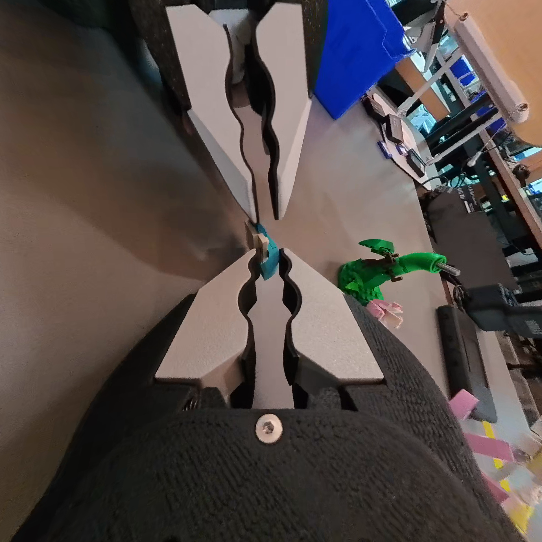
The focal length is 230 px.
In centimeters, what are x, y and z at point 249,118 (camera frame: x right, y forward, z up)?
(-2.2, 23.2, 15.6)

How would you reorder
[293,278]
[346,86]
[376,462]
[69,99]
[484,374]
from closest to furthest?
[376,462], [293,278], [69,99], [484,374], [346,86]

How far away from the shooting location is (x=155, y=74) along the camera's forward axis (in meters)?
0.182

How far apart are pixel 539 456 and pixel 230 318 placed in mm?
158

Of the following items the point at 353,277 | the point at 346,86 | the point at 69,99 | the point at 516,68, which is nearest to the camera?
the point at 69,99

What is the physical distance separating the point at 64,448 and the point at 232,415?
0.292ft

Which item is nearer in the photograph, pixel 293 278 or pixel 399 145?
pixel 293 278

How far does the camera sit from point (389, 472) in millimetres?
44

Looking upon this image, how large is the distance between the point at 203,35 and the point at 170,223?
9.4 cm

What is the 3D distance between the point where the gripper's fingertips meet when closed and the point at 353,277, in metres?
0.112

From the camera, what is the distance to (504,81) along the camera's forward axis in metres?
0.365

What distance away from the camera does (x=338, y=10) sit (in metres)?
0.267

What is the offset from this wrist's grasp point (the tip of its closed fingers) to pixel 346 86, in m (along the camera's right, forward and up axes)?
(0.105, 0.160, 0.241)

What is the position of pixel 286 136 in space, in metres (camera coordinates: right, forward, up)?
(0.008, 0.122, 0.072)

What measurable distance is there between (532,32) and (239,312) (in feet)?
2.078

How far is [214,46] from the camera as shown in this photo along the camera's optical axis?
4.19 inches

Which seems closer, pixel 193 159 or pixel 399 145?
pixel 193 159

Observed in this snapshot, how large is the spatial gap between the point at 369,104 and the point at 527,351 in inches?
96.62

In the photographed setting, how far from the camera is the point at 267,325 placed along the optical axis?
16.0cm

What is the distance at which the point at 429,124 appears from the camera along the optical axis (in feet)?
9.239

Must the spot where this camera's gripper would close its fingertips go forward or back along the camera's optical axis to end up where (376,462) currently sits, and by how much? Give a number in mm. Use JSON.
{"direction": "back", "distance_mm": 108}

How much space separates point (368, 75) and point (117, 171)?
1.079 ft

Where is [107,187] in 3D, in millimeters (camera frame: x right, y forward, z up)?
(-95, 132, 48)

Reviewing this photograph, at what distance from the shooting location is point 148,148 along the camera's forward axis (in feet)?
0.512

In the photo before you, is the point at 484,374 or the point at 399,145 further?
the point at 399,145

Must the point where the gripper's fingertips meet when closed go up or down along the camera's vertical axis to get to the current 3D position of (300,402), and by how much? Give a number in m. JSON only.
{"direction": "down", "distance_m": 0.102}

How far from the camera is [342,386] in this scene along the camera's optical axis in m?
0.063
